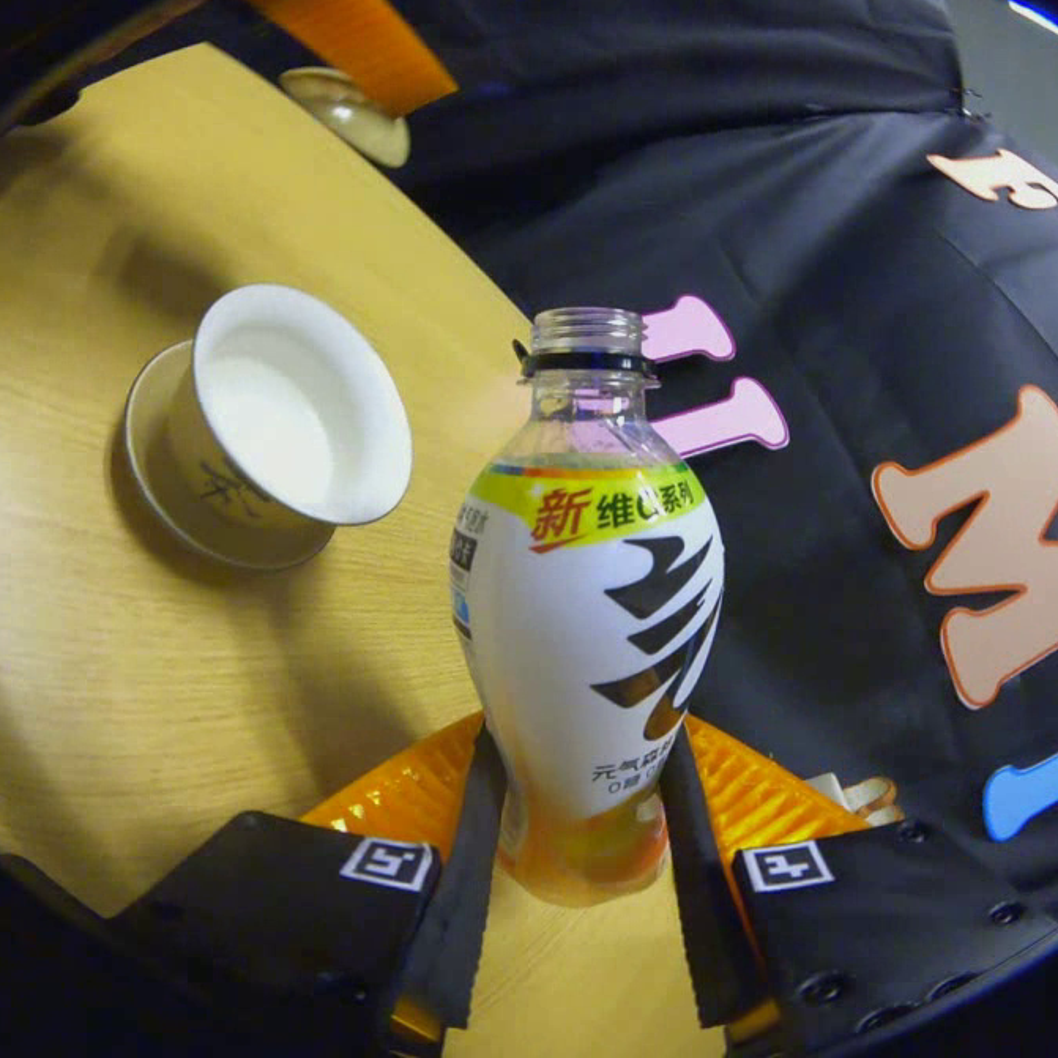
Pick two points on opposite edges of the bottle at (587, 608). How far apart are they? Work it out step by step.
True size ≈ 5.2 cm
Opposite edges: (454, 608), (719, 608)
Apparent size = 719 - 454 = 265 px
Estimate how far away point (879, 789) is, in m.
0.34
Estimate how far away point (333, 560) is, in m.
0.20
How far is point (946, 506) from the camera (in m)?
0.53
